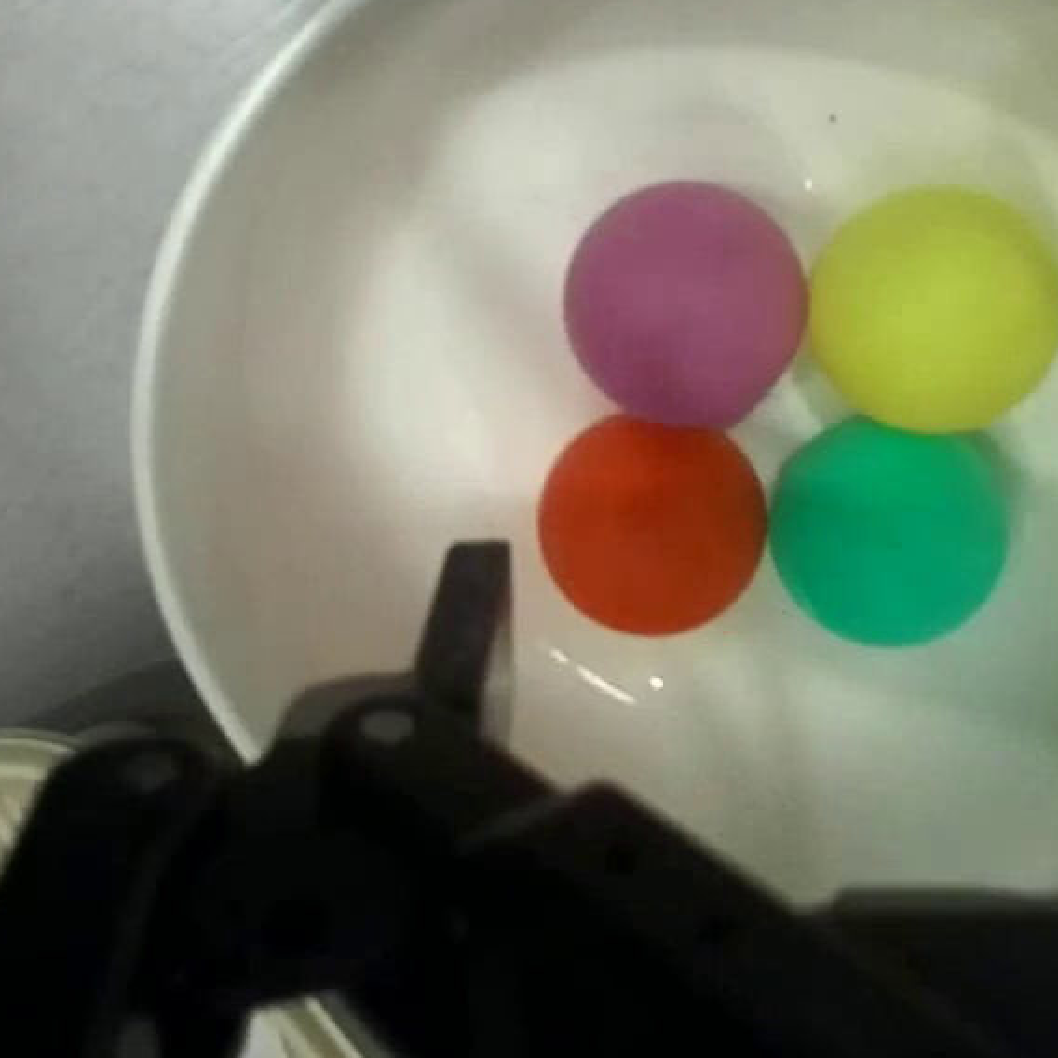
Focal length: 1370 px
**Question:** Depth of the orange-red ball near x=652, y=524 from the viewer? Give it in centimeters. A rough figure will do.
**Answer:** 23

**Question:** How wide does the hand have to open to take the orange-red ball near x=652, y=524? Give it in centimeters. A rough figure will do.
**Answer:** 4

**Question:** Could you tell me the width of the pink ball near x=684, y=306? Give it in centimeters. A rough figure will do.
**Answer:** 4

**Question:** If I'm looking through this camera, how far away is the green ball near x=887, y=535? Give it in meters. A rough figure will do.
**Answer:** 0.22

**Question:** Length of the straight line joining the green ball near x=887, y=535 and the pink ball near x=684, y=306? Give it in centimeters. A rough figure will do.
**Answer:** 5

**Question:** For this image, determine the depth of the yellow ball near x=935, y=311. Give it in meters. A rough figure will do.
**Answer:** 0.21

